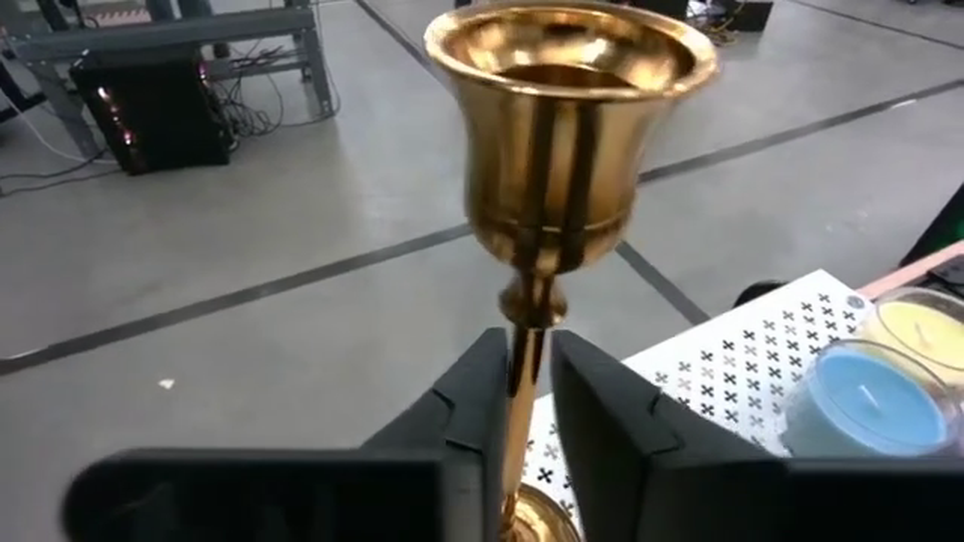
Relative to the gripper in the camera image, which side does the round blue candle at (862, 413) occupy, right or left? right
To get the round blue candle at (862, 413) more centred, should the arm rotate the camera a bit left? no
